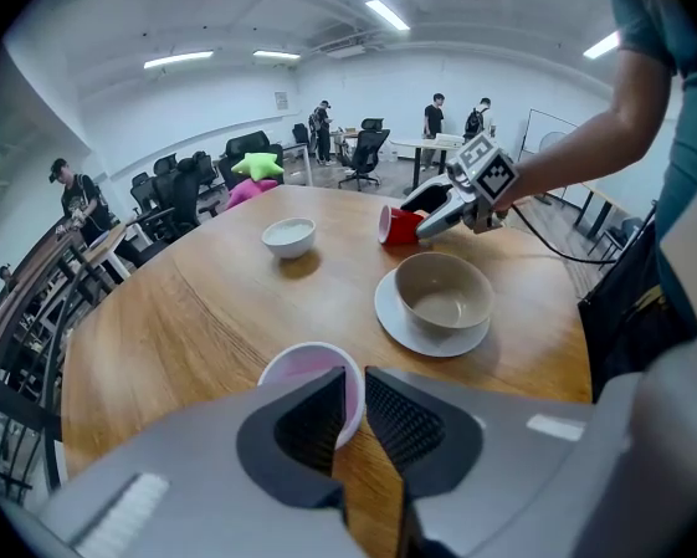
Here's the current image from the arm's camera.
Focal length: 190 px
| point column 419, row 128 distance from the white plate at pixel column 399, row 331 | 519 centimetres |
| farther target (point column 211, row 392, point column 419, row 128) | Point column 419, row 128 |
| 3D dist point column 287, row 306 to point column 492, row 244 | 41 centimetres |
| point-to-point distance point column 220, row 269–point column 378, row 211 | 40 centimetres |
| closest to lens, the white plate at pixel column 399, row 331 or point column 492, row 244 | The white plate at pixel column 399, row 331 |
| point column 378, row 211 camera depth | 46 centimetres |
